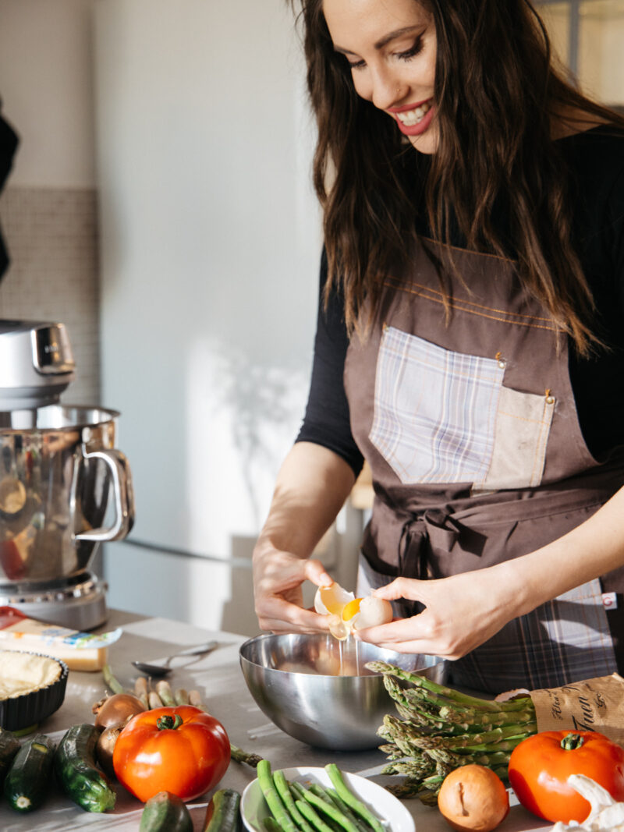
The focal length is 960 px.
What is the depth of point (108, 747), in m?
0.92
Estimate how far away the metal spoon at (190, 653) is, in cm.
122.1
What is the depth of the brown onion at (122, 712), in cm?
97.4
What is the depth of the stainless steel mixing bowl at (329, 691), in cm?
93.7
